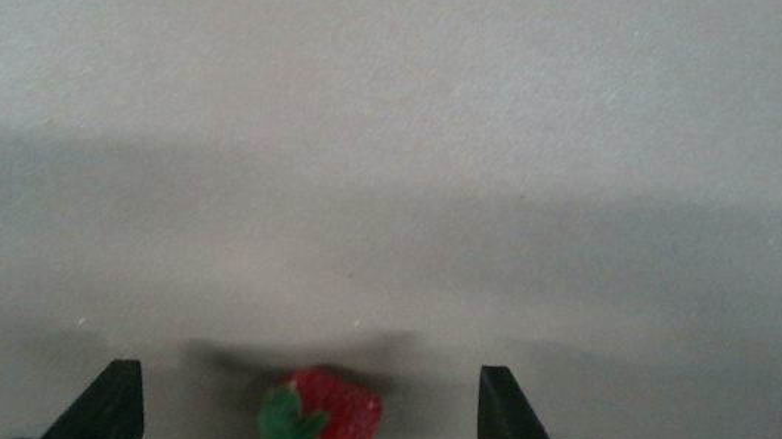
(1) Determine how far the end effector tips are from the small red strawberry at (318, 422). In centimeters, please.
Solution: About 1.1 cm
